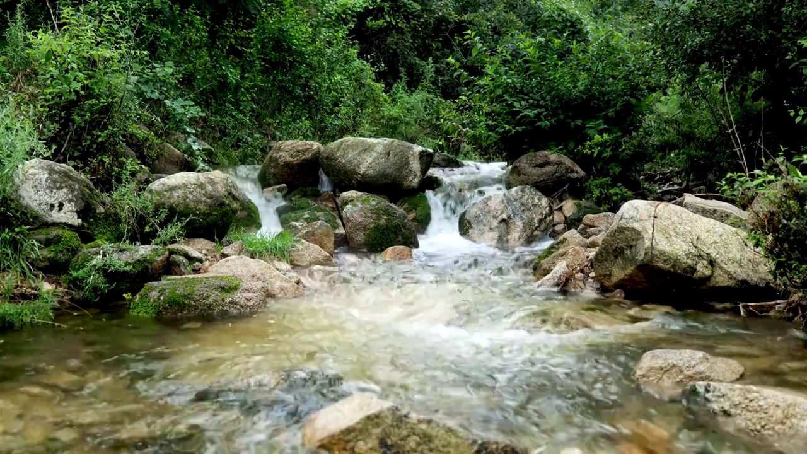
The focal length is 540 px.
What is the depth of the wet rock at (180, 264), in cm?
607.0
